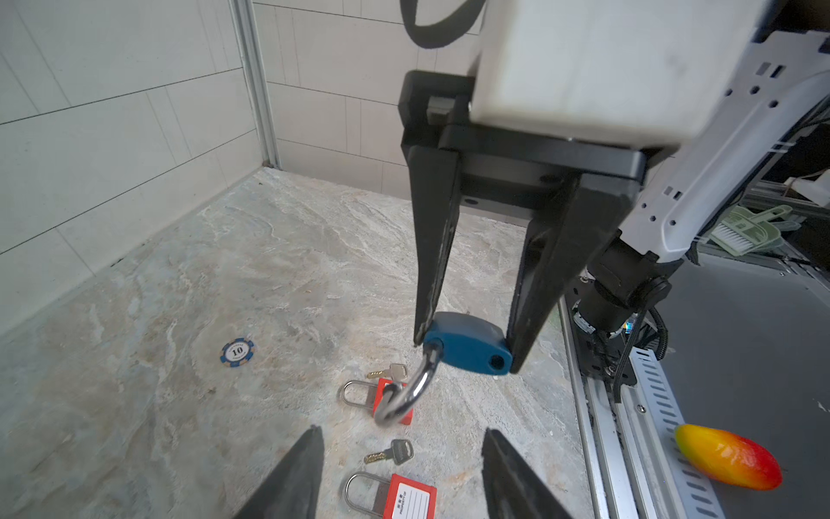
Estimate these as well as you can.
<question>What horizontal direction, left or right, takes the key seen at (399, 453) to the poker chip in this picture?
A. right B. left</question>
<answer>B. left</answer>
<question>With respect to the key, where is the blue padlock in depth from the camera: closer or farther?
A. closer B. farther</question>
<answer>A. closer</answer>
<question>Looking at the picture, would you say the poker chip is left or right of the blue padlock?
A. left B. right</question>
<answer>A. left</answer>
